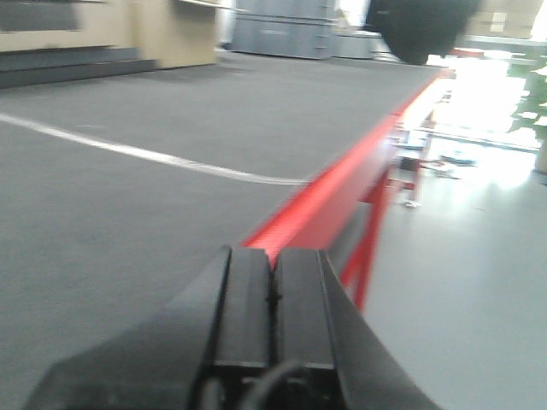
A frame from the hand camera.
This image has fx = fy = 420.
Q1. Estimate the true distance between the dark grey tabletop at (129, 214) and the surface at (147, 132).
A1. 34.7 centimeters

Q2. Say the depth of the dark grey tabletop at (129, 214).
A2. 45.9 centimeters

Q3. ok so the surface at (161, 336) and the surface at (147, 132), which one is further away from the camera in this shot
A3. The surface at (147, 132)

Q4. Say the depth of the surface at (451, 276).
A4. 177.3 centimeters

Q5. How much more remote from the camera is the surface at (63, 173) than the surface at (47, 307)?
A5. 26.1 centimeters

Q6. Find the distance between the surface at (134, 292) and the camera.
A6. 32.0 centimeters

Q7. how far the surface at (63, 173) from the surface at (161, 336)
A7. 54.3 centimeters

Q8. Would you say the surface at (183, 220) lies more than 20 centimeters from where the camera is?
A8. Yes

